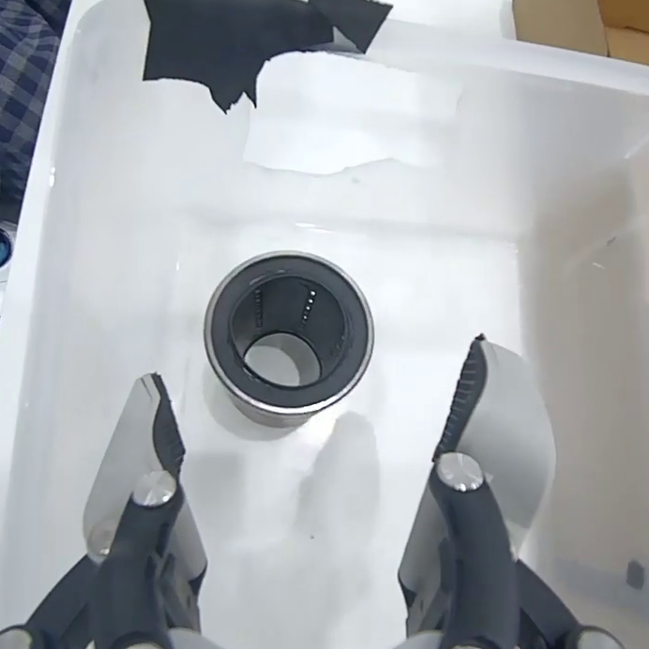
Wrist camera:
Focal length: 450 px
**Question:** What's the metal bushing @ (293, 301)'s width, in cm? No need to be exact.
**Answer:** 5 centimetres

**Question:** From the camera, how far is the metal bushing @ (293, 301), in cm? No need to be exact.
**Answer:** 16 centimetres

